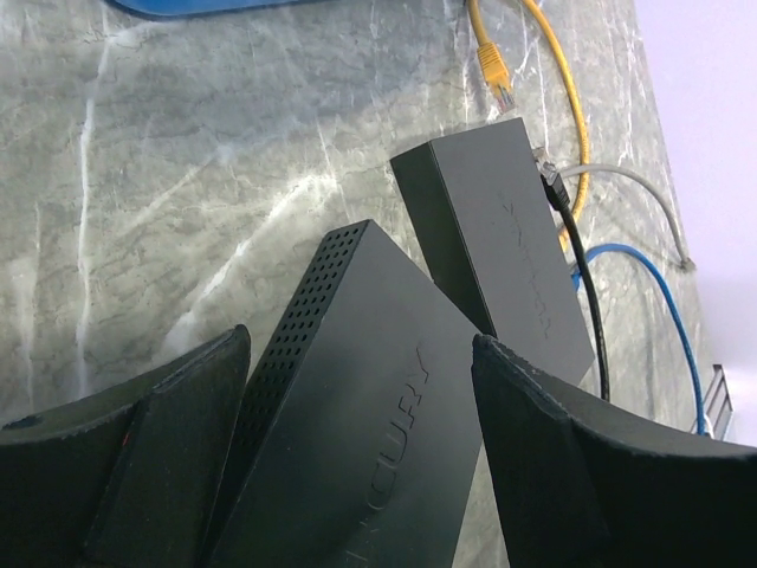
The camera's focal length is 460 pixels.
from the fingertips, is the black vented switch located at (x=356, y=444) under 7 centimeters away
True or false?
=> true
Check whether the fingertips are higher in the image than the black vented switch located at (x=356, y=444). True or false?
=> true
